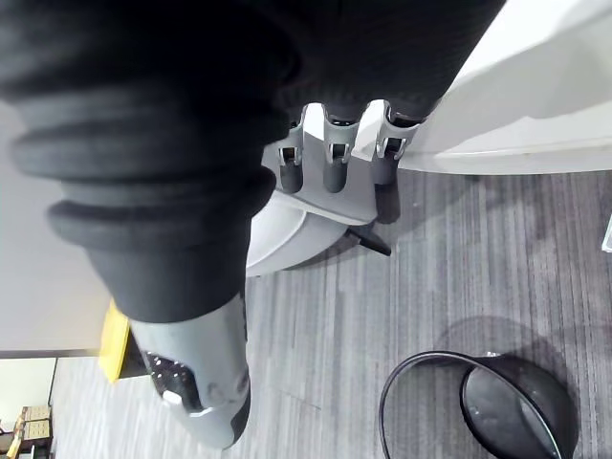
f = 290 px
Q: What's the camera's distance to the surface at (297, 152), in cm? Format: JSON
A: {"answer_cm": 12.4}
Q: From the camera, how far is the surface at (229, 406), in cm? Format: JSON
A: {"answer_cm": 6.6}
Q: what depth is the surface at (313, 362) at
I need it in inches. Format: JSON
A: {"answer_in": 34.7}
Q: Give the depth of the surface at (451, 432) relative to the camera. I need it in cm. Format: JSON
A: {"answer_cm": 56.7}
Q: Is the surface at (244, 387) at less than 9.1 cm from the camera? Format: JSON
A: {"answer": true}
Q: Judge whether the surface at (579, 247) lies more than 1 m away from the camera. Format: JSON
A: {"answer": false}
